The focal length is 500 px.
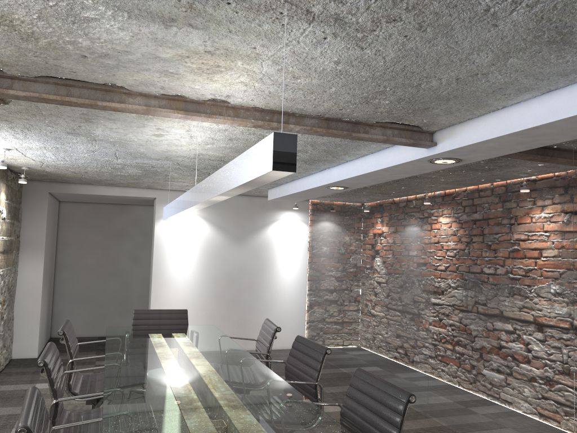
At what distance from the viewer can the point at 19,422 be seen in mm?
1580

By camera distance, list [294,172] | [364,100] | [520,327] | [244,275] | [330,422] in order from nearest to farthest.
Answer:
1. [294,172]
2. [330,422]
3. [364,100]
4. [520,327]
5. [244,275]

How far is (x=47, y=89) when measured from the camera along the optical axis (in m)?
2.34

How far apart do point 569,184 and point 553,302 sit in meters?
0.76

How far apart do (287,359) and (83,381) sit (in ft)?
4.82

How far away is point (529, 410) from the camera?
132 inches

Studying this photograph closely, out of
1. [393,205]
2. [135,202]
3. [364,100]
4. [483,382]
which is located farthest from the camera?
[135,202]

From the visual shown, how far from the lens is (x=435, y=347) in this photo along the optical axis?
4356 mm

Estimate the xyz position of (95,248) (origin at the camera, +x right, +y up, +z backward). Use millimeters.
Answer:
(-2930, -492, -7587)

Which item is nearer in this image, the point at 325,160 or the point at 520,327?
the point at 520,327

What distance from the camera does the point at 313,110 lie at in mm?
2668

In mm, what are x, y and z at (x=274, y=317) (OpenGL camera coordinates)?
(-195, -1422, -7063)

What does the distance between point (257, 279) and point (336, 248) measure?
4.28 ft

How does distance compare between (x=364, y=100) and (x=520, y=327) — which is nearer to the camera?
(x=364, y=100)

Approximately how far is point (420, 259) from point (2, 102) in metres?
3.53

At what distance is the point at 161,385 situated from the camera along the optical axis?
2482 millimetres

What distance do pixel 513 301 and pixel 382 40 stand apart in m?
2.51

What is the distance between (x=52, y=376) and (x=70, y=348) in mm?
860

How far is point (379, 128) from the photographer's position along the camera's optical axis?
115 inches

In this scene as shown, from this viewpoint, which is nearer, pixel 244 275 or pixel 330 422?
pixel 330 422

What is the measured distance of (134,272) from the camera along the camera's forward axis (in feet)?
25.5

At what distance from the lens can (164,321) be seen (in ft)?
14.5

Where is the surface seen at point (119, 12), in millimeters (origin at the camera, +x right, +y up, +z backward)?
(-546, 659, -1613)
